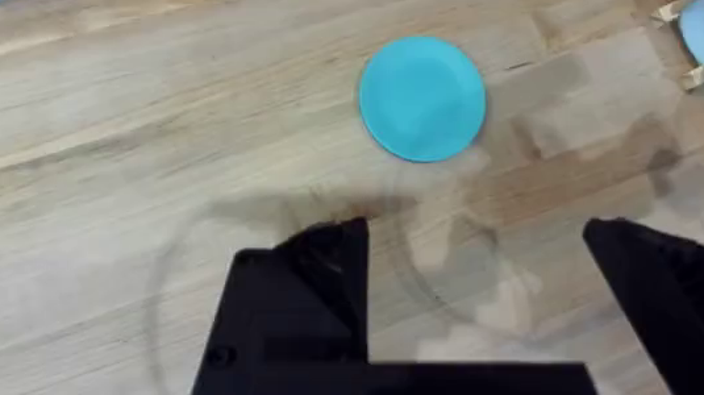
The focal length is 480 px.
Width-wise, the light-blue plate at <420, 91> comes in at 117 mm.
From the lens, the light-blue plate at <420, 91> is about 432 mm away.
